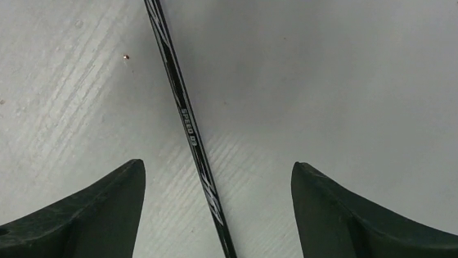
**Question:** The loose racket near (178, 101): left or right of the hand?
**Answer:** left

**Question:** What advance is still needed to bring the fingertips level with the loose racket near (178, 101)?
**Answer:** 42 mm

